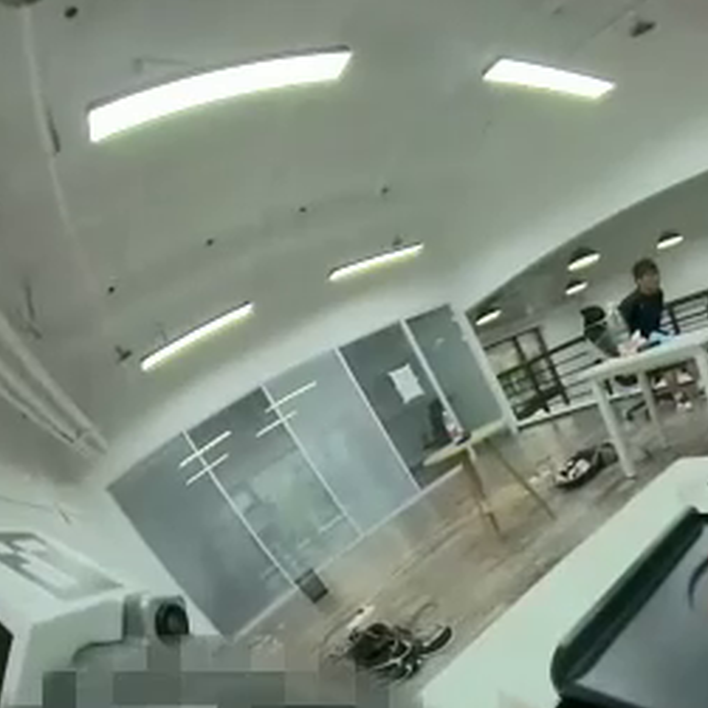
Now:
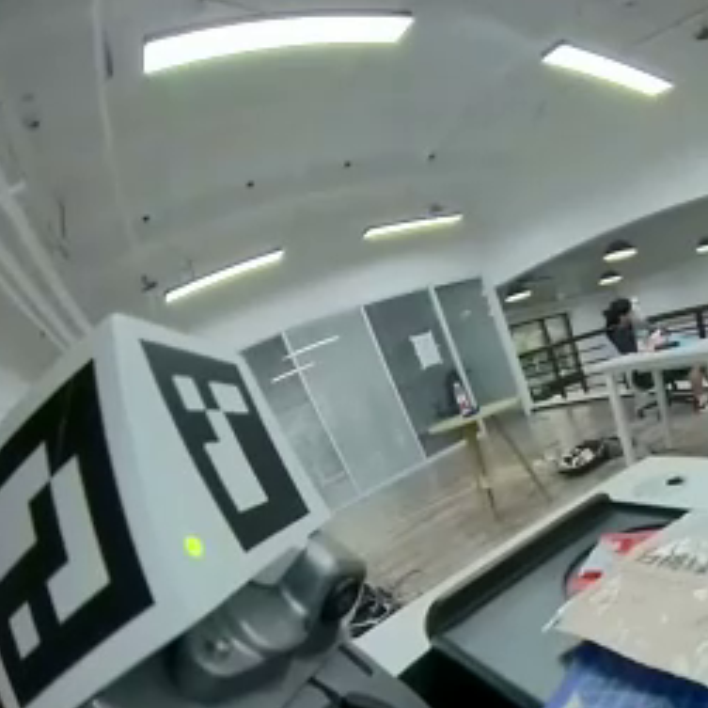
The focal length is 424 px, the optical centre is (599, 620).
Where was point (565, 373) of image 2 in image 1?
[545, 388]
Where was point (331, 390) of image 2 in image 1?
[318, 435]
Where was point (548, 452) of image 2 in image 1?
[542, 468]
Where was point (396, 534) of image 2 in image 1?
[402, 570]
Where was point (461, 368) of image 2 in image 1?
[443, 396]
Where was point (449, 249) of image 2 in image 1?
[416, 280]
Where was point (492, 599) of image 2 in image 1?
[617, 634]
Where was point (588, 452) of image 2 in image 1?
[583, 463]
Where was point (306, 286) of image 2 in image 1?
[278, 336]
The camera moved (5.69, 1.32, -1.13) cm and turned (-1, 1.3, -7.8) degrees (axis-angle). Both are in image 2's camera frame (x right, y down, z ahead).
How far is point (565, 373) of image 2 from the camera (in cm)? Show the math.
Same point in image 1: (545, 388)
Lens distortion: too large to triangulate
Depth: about 493.0 cm
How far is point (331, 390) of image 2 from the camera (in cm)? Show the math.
Same point in image 1: (318, 435)
Lens distortion: too large to triangulate
Depth: about 392.1 cm
